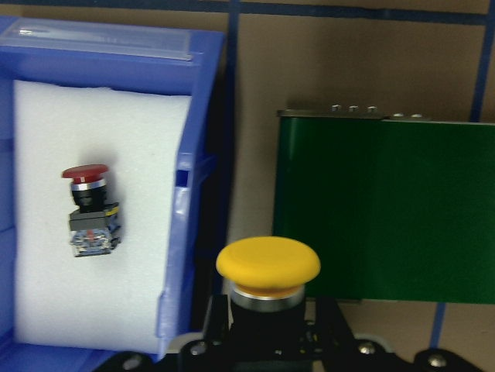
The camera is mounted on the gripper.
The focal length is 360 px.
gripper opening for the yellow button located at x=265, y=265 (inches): 1.6
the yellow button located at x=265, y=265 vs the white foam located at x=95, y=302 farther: white foam
